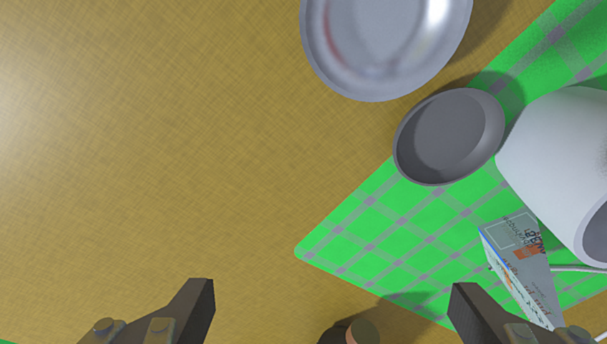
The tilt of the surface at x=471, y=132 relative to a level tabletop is 0°.
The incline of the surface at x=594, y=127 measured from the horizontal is 88°.
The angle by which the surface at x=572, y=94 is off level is 83°.
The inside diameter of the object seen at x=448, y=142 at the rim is 68 mm.
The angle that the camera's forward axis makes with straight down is 34°.
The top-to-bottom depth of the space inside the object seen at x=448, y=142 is 10 mm.
